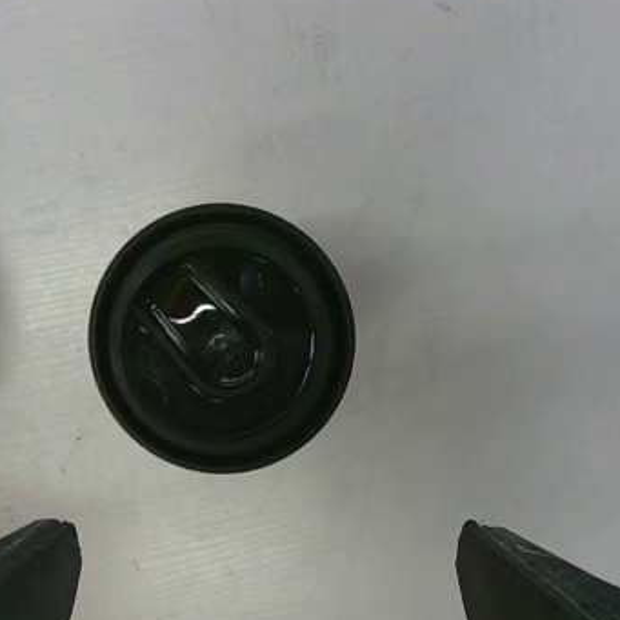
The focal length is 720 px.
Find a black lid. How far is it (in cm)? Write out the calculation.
Location: (222, 319)
Opposite edges: (221, 206), (221, 471)
Span in pixels = 471 - 206 = 265 px
Real span: about 8.7 cm
Depth = focal length * real span / span in pixels = 720 * 8.7 / 265 = 23.6 cm
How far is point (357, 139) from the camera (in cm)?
31.5
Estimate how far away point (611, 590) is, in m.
0.100
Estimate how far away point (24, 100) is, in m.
0.312
